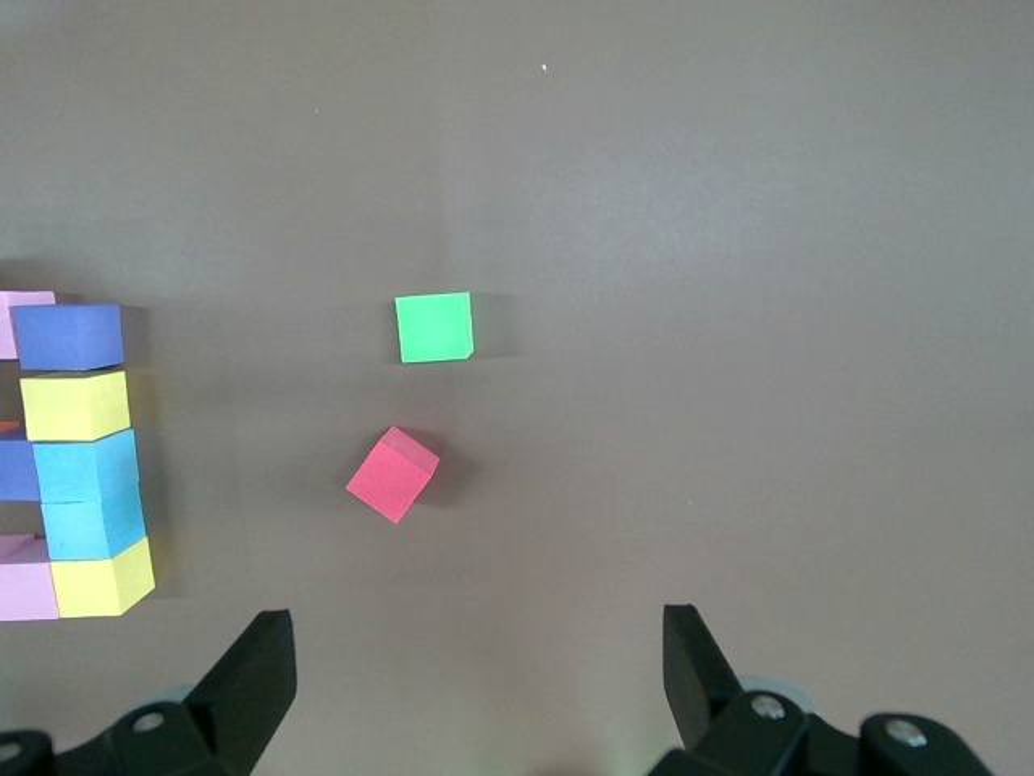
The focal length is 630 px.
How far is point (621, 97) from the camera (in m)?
0.584
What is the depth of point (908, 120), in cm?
58.1
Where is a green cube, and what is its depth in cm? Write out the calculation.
Location: (437, 327)
Edges: (399, 331), (472, 325)
Span in pixels = sqrt((472 - 399)**2 + (331 - 325)**2) = 73 px
Real span ~ 6.6 cm
Depth = focal length * real span / span in pixels = 630 * 6.6 / 73 = 57.0 cm
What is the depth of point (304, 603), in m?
0.681
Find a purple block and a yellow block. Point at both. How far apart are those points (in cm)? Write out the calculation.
Purple block: pixel (26, 582), depth ~ 60.9 cm
Yellow block: pixel (94, 589), depth ~ 61.1 cm
Offset across the image ~ 6.6 cm
Depth offset = 61.1 - 60.9 = 0.2 cm
Distance = sqrt(offset across the image**2 + depth offset**2) = sqrt(6.6**2 + 0.2**2) = 6.6 cm
